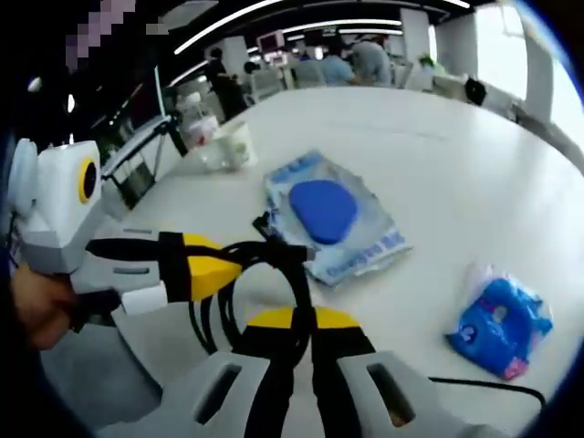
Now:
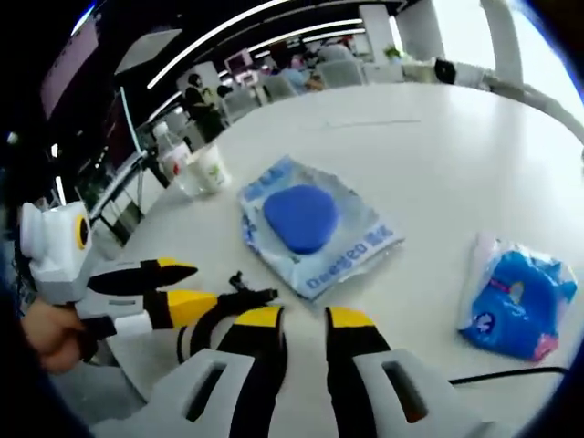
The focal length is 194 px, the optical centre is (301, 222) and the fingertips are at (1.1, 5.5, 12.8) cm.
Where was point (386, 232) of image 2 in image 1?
[400, 239]
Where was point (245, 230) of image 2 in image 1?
[268, 211]
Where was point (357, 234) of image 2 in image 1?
[374, 235]
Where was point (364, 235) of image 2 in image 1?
[380, 238]
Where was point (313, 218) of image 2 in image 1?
[335, 213]
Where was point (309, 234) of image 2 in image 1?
[331, 227]
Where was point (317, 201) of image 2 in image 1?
[340, 197]
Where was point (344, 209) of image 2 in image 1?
[364, 210]
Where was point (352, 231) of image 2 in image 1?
[370, 231]
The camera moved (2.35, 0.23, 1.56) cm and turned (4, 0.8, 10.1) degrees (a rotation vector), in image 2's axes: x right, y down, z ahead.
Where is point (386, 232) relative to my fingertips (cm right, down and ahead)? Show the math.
Same point in image 1: (400, 239)
Lens distortion: too large to triangulate
Depth ≈ 16.2 cm
Right of the camera ≈ 7.7 cm
Down from the camera ≈ 1.0 cm
Offset = (right, down, depth) - fingertips = (7.7, 1.0, 16.2) - (1.1, 5.5, 12.8) = (6.6, -4.5, 3.4) cm
Would the fingertips close on that exact spot? no
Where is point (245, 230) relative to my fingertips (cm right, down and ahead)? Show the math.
Same point in image 1: (268, 211)
Lens distortion: too large to triangulate
Depth ≈ 23.2 cm
Right of the camera ≈ -7.0 cm
Down from the camera ≈ 1.0 cm
Offset = (right, down, depth) - fingertips = (-7.0, 1.0, 23.2) - (1.1, 5.5, 12.8) = (-8.1, -4.5, 10.4) cm
Would the fingertips close on that exact spot? no
